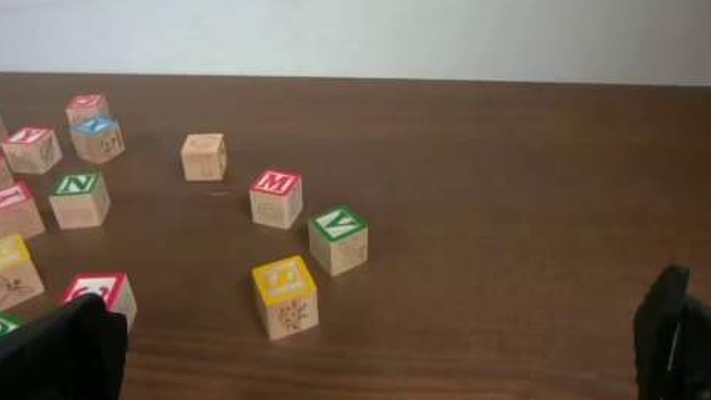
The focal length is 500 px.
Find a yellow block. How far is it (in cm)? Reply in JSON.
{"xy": [285, 281], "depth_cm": 28.8}
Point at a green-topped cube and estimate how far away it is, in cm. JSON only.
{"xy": [336, 229], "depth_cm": 32.9}
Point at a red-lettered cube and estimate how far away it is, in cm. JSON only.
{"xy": [9, 210], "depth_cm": 34.9}
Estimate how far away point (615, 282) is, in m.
0.33
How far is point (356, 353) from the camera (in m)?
0.28
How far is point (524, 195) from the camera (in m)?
0.41
